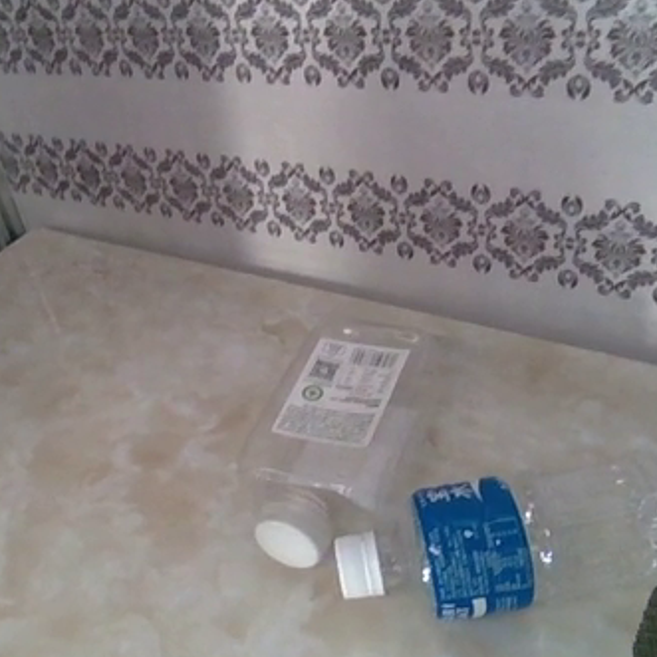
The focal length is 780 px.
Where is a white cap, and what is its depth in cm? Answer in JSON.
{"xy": [360, 570], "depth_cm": 37.8}
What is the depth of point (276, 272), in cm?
68.3
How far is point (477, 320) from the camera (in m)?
0.587
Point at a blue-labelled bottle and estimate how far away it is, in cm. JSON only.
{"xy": [491, 544], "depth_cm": 35.5}
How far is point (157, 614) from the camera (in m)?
0.429
